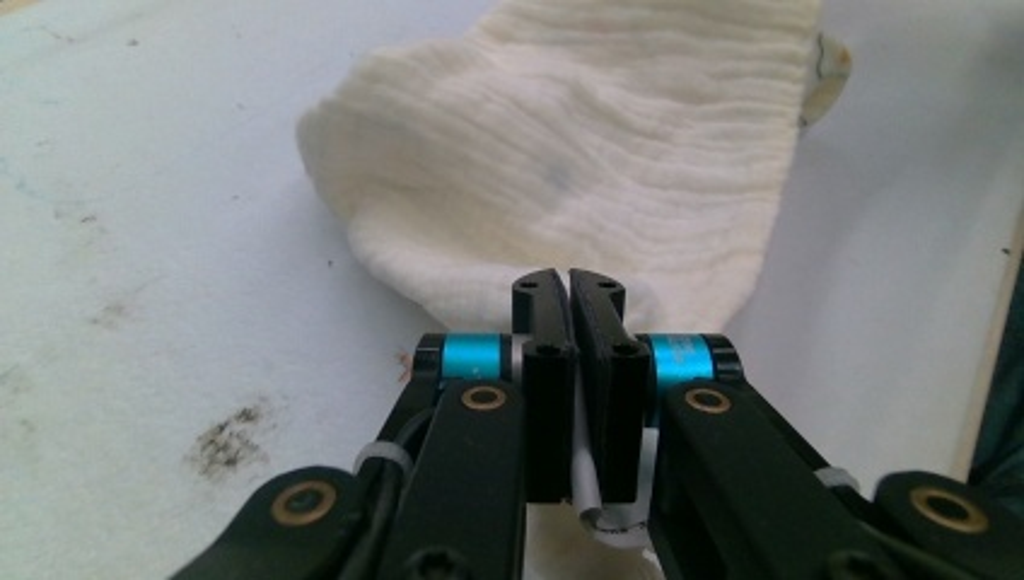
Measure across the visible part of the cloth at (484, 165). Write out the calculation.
Real span ≈ 15.9 cm
Edge pixels: (305, 165), (788, 165)
Apparent span = 788 - 305 = 483 px
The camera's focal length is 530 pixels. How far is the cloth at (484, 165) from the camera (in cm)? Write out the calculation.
Distance = focal length × real span / apparent span = 530 × 15.9 / 483 = 17.4 cm
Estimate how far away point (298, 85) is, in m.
0.27
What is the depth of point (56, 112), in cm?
25.5
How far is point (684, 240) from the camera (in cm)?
16.5
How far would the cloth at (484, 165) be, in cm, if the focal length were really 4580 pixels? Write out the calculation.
Distance = focal length × real span / apparent span = 4580 × 15.9 / 483 = 150.8 cm
